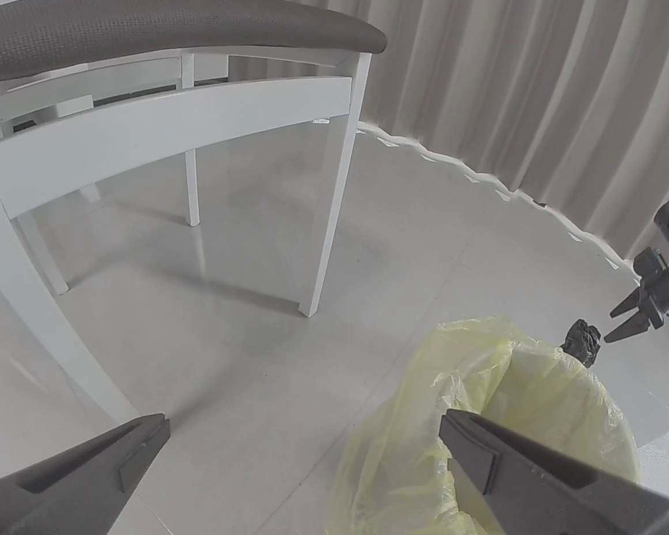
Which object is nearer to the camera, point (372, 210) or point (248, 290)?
point (248, 290)

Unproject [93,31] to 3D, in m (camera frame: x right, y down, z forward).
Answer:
(-0.092, -0.096, 0.076)

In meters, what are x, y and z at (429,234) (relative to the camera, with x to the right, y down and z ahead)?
(0.249, -0.085, 0.775)

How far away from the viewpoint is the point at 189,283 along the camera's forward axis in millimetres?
506

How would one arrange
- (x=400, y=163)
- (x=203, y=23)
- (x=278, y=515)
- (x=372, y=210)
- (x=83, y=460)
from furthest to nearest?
(x=400, y=163) → (x=372, y=210) → (x=278, y=515) → (x=203, y=23) → (x=83, y=460)

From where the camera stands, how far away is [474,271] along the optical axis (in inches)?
27.83

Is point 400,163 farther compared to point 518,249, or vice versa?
point 400,163

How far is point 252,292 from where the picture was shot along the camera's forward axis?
525 mm

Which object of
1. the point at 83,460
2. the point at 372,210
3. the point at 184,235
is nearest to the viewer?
the point at 83,460

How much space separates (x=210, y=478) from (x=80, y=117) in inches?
15.44

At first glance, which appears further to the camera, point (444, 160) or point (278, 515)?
point (444, 160)

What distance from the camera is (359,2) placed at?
106.8 cm

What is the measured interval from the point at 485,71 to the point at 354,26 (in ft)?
3.685

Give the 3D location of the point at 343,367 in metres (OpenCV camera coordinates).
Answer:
(0.016, 0.156, 0.457)

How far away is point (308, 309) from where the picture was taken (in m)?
0.494

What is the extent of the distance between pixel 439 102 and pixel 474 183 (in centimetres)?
35.4

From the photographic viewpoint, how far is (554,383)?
24.5 centimetres

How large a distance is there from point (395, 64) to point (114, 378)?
1403 millimetres

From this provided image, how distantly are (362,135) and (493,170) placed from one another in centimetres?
57.0

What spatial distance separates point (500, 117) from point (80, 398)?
142.9cm

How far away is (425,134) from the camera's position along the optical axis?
3.961ft

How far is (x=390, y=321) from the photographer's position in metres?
0.543

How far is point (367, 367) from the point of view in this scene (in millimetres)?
466
